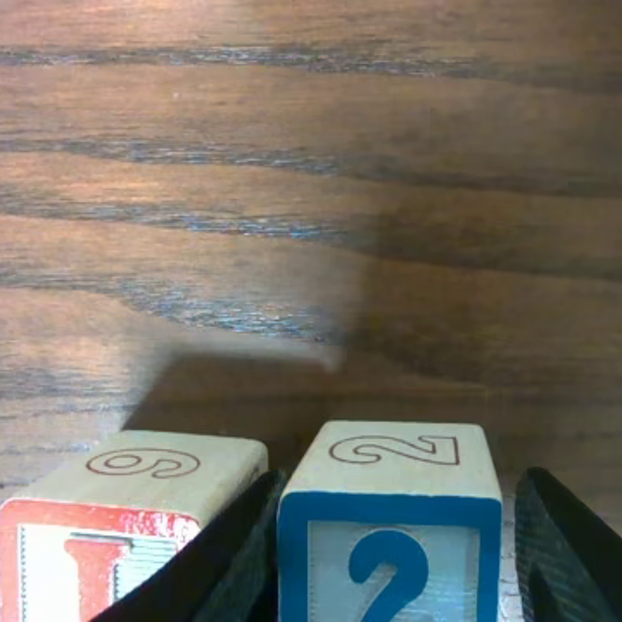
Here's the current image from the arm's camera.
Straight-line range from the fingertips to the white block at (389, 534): 0.02 m.
